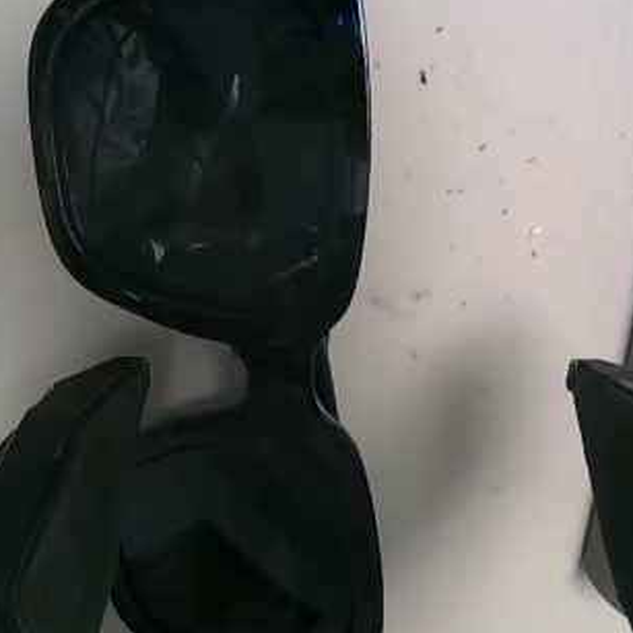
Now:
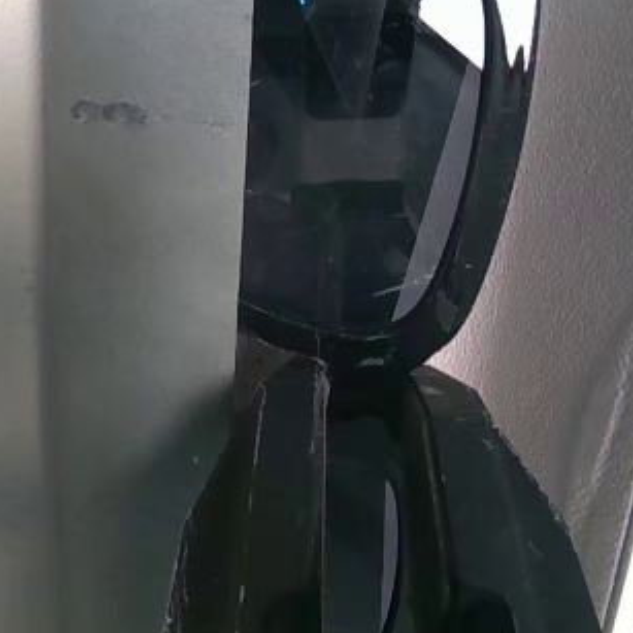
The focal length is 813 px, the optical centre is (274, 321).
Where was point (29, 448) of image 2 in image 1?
[614, 324]
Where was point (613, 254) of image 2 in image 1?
out of view
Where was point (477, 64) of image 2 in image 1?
out of view
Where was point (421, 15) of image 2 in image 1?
out of view
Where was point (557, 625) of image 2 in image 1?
on the gripper
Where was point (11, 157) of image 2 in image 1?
out of view
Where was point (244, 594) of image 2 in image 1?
on the gripper
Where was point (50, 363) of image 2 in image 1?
out of view
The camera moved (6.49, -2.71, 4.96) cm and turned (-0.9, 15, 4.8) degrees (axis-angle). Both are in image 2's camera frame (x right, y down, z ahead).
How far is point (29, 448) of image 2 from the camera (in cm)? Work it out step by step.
Match in image 1: (614, 324)
Lens distortion: small
With the camera's turn undone = (614, 324) rotated by (0.9, -15, -4.8) degrees = (383, 293)
Parallax in x = 383 - 29 = 354 px
Pixels from centre = 383 - 274 = 109 px
Depth = (focal length · move right - pixels from centre · move ahead) / parallax = (813 · 6.49 - 109 · 4.96) / 354 = (5276.37 - 540.64) / 354 = 4735.73 / 354 = 13.4 cm
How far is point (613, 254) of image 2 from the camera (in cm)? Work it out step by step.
Match in image 1: out of view, so can't triangulate
Depth ≈ 13.3 cm
